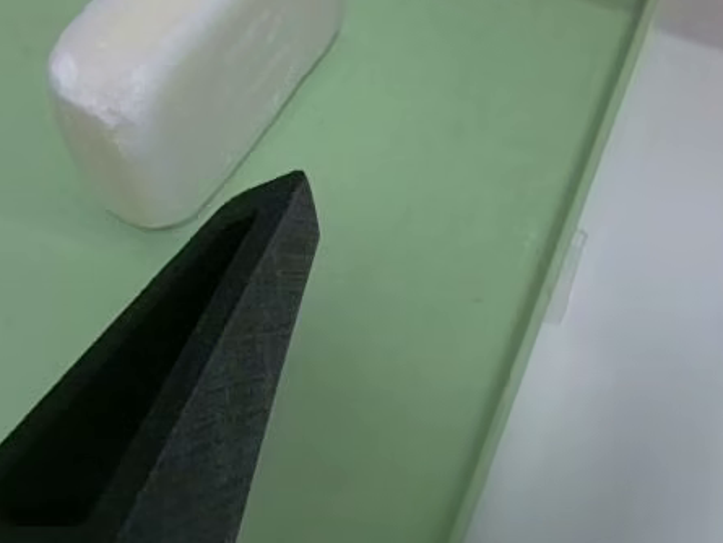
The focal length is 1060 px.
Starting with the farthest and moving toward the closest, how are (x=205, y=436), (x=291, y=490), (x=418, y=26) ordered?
1. (x=418, y=26)
2. (x=291, y=490)
3. (x=205, y=436)

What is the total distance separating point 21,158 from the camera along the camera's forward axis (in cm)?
31.5

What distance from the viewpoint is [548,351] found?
0.276 meters

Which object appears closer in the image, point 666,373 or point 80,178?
point 666,373

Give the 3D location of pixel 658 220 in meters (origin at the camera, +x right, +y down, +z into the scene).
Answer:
(0.085, -0.015, 0.293)

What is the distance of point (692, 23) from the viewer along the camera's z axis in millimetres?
328

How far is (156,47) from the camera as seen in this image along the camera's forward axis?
0.254m

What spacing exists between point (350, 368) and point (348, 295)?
21 mm

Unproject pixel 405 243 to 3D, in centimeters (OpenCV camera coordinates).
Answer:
(1.3, -0.8, 29.3)

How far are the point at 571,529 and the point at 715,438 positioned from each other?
0.045 metres

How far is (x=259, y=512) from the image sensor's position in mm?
260

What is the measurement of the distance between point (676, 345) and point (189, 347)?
20.3cm

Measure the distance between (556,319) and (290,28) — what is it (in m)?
0.106

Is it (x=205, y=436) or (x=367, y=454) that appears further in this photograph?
(x=367, y=454)

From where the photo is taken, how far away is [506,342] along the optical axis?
27.6cm

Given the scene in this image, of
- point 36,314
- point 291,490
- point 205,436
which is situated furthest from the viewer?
point 36,314

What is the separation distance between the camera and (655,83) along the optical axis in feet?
1.040

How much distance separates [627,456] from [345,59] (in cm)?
14.7

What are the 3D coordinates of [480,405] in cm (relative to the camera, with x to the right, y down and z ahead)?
(3.1, 3.4, 26.8)

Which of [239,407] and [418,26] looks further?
[418,26]

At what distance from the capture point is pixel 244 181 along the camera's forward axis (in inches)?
12.09

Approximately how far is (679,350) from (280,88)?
0.437 ft

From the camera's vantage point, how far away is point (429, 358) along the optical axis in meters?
0.276
